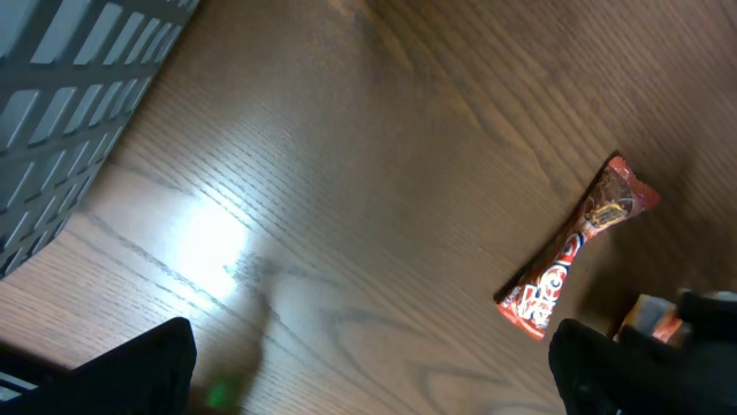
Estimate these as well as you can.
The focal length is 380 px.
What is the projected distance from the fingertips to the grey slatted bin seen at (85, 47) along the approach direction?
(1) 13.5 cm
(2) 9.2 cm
2
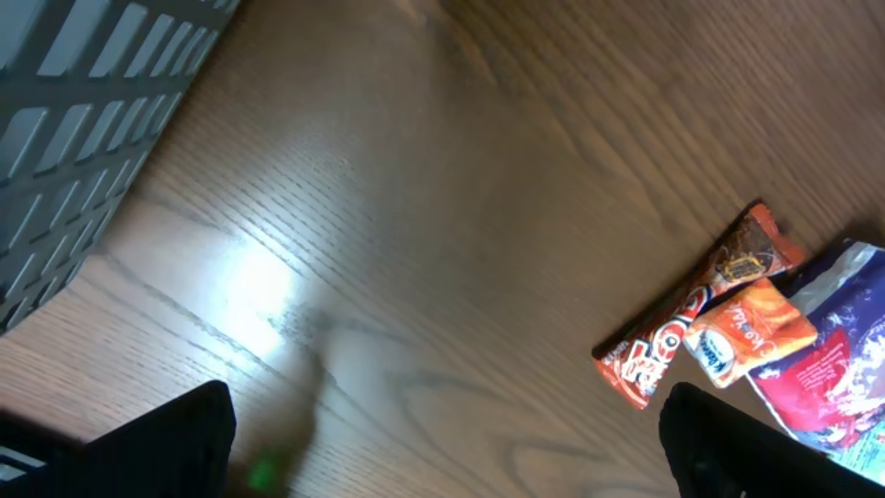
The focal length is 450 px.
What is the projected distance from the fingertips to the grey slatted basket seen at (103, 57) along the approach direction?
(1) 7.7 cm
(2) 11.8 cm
1
